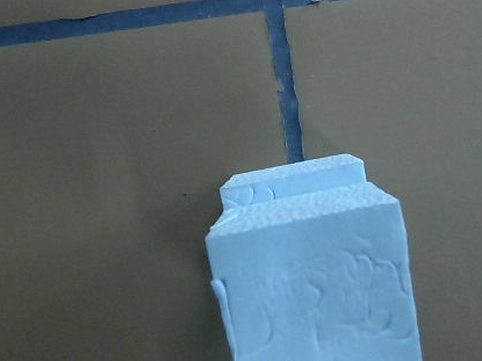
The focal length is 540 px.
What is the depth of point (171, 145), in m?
0.273
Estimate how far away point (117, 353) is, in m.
0.267
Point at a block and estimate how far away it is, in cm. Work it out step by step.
Location: (308, 245)
Endpoints: (213, 288), (407, 263)
Apparent size = √((407 − 213)² + (288 − 263)²) = 196 px
Physical size ≈ 5.8 cm
Distance from the camera = focal length × physical size / apparent size = 540 × 5.8 / 196 = 16.0 cm
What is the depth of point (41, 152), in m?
0.268
